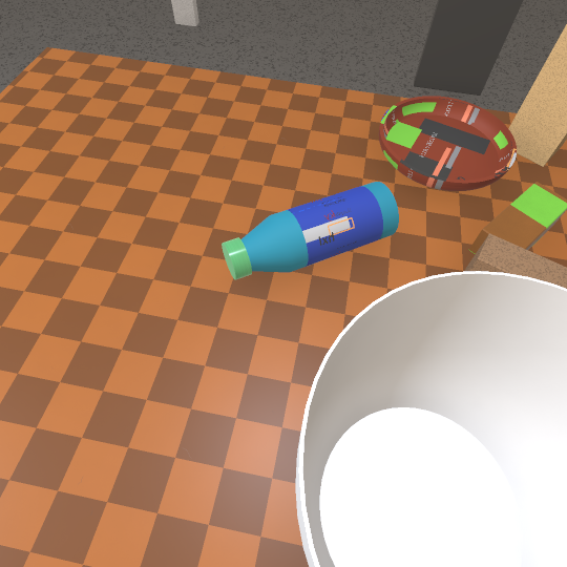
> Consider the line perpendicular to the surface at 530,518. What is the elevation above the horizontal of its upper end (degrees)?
About 18°
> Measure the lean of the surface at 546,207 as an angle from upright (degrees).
About 90°
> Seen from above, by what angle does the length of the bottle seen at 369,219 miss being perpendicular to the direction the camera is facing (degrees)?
About 25°
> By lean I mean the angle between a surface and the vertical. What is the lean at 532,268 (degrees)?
About 90°
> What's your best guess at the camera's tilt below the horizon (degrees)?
About 57°
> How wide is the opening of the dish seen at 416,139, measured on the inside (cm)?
About 12.8 cm
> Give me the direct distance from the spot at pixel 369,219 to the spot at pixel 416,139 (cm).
About 16.7 cm
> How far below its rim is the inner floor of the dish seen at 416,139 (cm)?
About 1.6 cm
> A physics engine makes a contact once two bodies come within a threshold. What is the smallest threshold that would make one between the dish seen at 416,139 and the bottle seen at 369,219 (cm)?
About 5.4 cm
